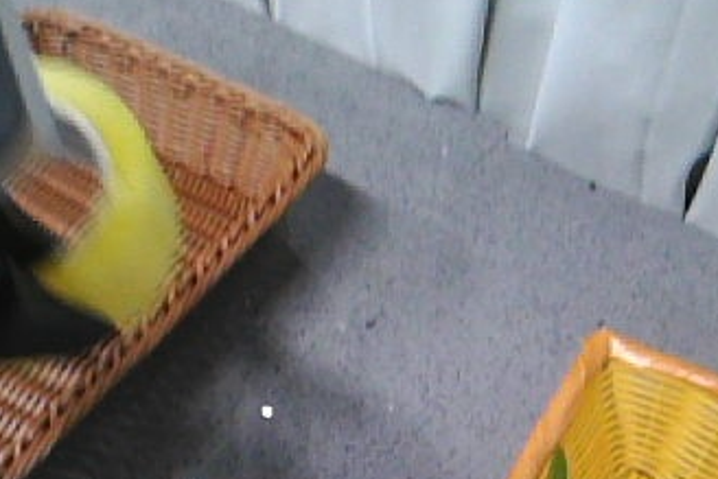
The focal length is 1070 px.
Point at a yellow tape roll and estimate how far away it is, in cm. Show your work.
Location: (112, 270)
Edge pixels: (109, 86), (109, 318)
Size in pixels = 318 - 86 = 232 px
Real size ≈ 8.7 cm
Depth = focal length * real size / size in pixels = 1070 * 8.7 / 232 = 40.1 cm
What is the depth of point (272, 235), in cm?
65.9
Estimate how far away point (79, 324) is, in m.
0.365
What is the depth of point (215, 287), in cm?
63.0
